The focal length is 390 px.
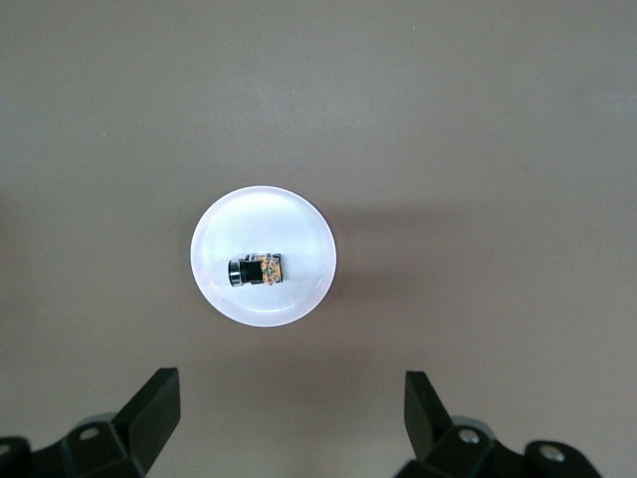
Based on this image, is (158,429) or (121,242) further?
(121,242)

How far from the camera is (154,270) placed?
20.11 inches

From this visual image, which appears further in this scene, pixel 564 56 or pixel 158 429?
pixel 564 56

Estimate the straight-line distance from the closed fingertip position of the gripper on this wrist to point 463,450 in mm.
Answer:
81

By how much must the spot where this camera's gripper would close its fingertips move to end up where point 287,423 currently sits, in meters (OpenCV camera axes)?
(-0.039, 0.207, 0.394)

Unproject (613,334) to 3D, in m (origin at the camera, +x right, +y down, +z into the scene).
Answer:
(0.409, 0.131, 0.533)

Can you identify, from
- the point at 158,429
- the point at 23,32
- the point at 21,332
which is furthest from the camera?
the point at 21,332

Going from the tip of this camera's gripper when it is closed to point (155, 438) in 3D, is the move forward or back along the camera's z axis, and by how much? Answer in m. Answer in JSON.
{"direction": "back", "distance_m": 0.036}

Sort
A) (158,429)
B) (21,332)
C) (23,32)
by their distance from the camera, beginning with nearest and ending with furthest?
(158,429) → (23,32) → (21,332)

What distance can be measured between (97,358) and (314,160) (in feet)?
1.340

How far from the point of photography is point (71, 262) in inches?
19.97

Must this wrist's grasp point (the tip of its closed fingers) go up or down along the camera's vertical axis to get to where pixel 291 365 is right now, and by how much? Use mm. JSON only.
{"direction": "down", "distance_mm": 116}

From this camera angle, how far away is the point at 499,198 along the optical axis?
19.48 inches

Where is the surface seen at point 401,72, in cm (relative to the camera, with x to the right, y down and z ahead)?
(9.7, -20.3, 46.3)

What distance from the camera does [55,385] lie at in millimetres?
543

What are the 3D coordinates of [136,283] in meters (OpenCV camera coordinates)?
(-0.247, 0.057, 0.514)

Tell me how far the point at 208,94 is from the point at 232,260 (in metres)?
0.206

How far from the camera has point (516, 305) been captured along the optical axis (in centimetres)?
52.4

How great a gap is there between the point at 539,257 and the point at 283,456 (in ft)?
1.517

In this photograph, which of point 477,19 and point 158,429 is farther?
point 477,19

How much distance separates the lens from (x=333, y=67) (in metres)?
0.461

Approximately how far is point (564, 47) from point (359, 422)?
560 millimetres

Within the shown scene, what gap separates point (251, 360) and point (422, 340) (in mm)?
240

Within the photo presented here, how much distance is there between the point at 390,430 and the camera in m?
0.560

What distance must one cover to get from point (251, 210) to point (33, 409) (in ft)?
1.429

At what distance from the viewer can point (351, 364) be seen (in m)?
0.540

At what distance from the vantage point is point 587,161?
1.595 feet
